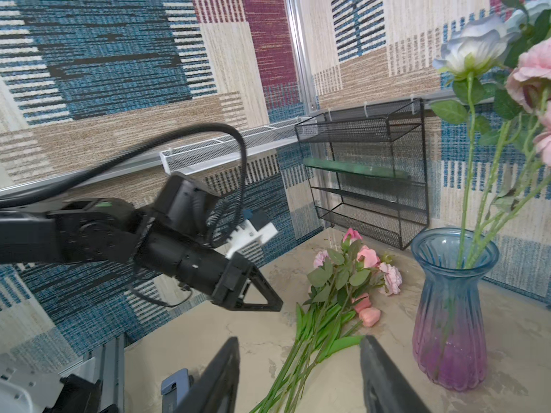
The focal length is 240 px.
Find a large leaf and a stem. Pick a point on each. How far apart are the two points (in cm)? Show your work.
Large leaf: at (450, 110), depth ≈ 35.1 cm
Stem: at (469, 80), depth ≈ 34.4 cm
Gap across the image ≈ 4.4 cm
Depth gap = 35.1 − 34.4 = 0.7 cm
Distance = √(gap across the image² + depth gap²) = √(4.4² + 0.7²) = 4.5 cm
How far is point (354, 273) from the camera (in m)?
0.578
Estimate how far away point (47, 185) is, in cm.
50.7
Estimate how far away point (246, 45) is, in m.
0.698
